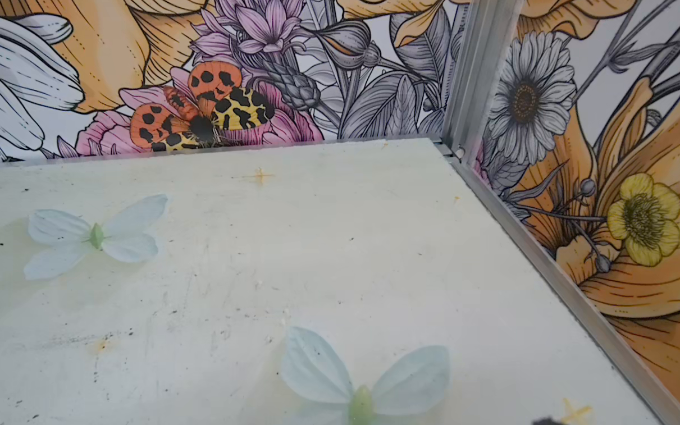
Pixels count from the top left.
What's the additional depth of pixel (125, 240) compared with pixel (660, 401) in cm? A rough figure will do. -> 8
How far does the camera sit from pixel (240, 58) in cm? A rough figure will do. -> 40
the depth at pixel (194, 146) in cm? A rough figure will do. -> 44
What's the depth of pixel (616, 196) in this frame in cm? A rough figure will do. -> 31
I need to know which of pixel (42, 190) and pixel (392, 405) is farther from the camera. -> pixel (42, 190)
Now find how far pixel (240, 58) is from pixel (660, 401). (in cm) A rough figure will do. -> 43
